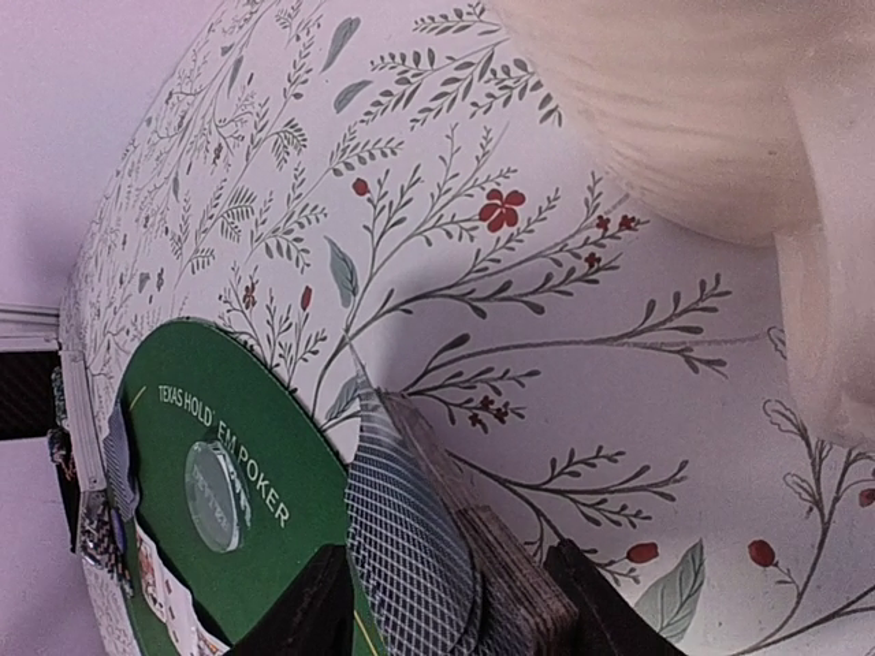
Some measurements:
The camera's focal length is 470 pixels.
### Relative to the gripper, how far over to the left or right is the white mug? Answer in a sentence.
I'd say 0.034 m to the right.

### Based on the wrist camera, what up or down move of the end effector aligns it with the white mug? Answer in a sentence.
Move 0.092 m up.

